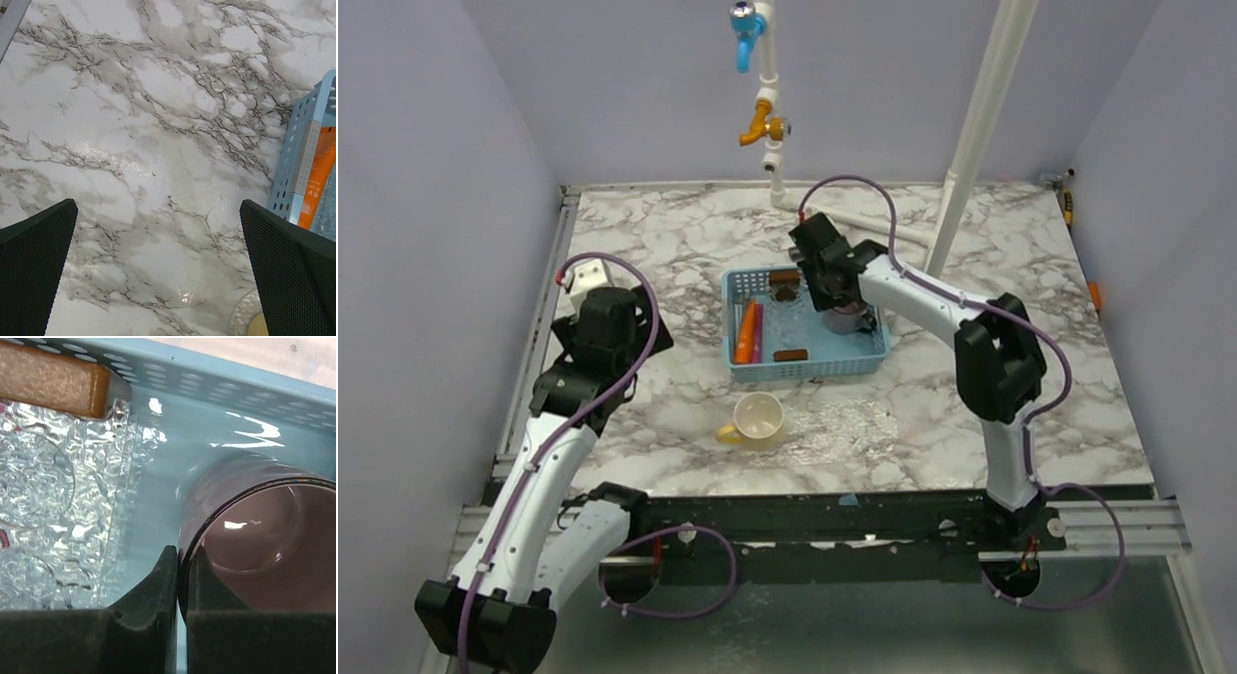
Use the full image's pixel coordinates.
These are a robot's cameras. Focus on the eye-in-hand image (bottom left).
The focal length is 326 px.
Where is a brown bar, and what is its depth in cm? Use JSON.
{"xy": [16, 369], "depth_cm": 10.9}
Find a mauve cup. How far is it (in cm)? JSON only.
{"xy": [299, 544], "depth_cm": 20.1}
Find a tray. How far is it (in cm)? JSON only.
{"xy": [265, 390], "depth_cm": 11.9}
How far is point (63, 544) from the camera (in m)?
0.211
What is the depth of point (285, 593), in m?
0.183
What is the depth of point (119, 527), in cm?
21.1
